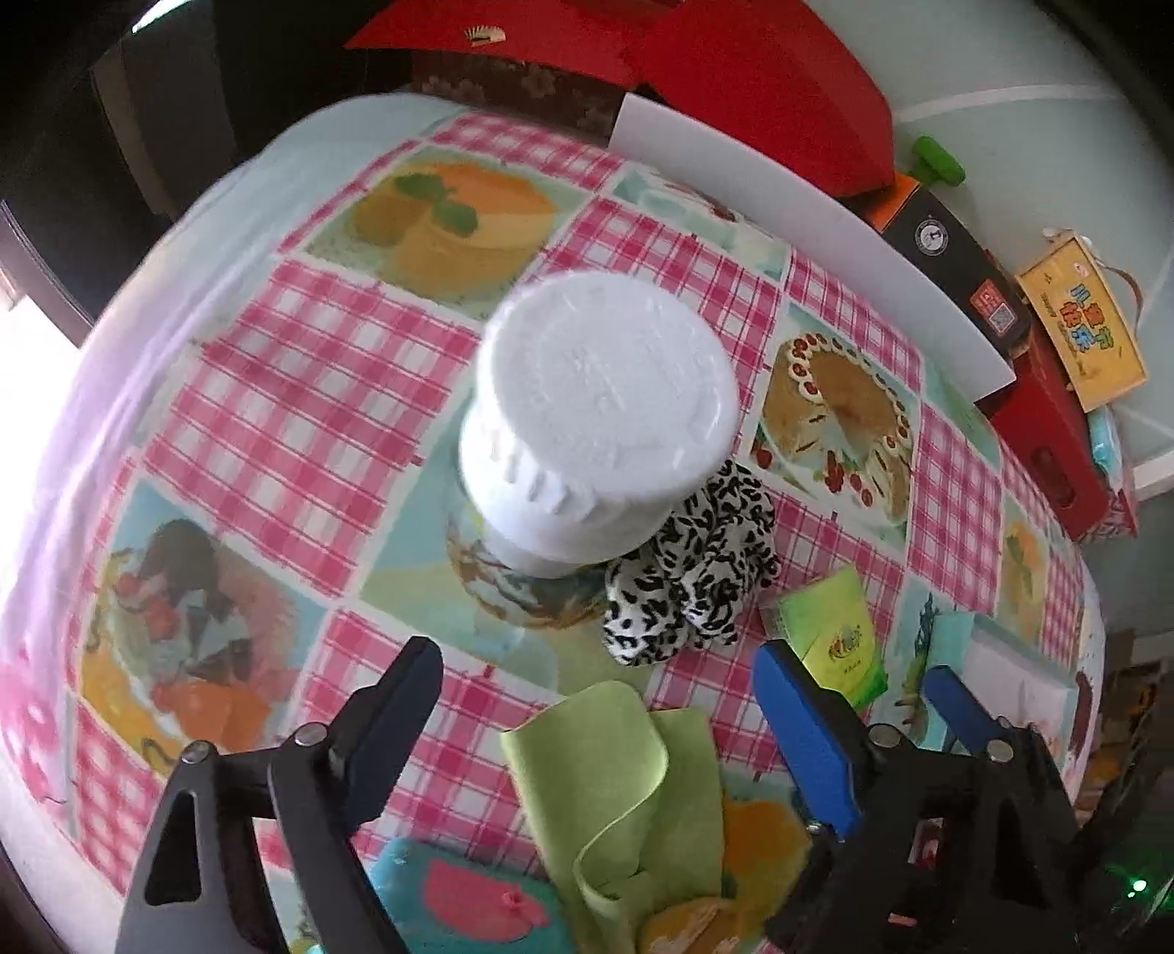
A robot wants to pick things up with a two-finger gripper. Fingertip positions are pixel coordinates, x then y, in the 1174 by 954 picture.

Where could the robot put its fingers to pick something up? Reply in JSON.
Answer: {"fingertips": [[444, 377], [712, 513]]}

